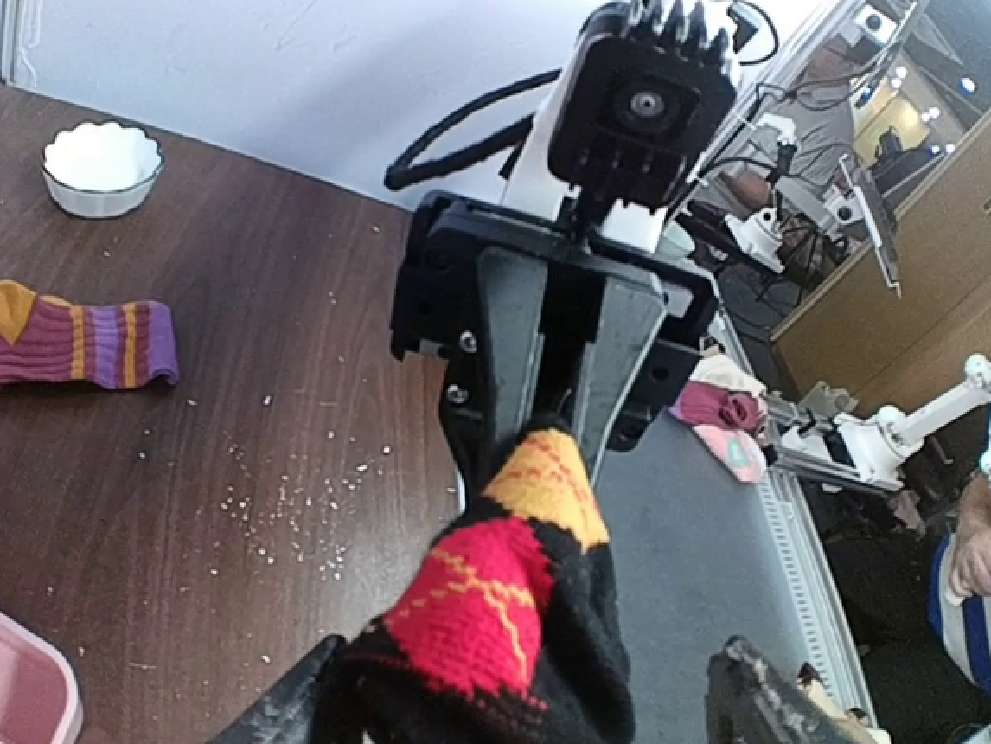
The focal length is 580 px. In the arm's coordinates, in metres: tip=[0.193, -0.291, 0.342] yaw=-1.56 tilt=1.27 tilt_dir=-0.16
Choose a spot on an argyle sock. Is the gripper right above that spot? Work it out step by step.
Argyle sock: pixel (493, 667)
Going straight down, the gripper lands at: (537, 671)
Offset right in the picture ≈ -0.016 m
Offset up in the picture ≈ -0.006 m
Picture right, in the arm's axes = (cos(yaw), sin(yaw)) = (cos(-1.56), sin(-1.56)) = (0.011, -1.000)
Picture up, in the arm's axes = (-sin(yaw), cos(yaw)) = (1.000, 0.011)
Move = offset right × picture right + offset up × picture up = -0.016 × (0.011, -1.000) + (-0.006) × (1.000, 0.011) = (-0.006, 0.016) m
Target = tip + move = (0.193, -0.291) + (-0.006, 0.016) = (0.187, -0.275) m
Distance to move = √((-0.006)² + 0.016²) = 0.017 m
Lined up (within 0.02 m)? 0.017 < 0.02, so yes
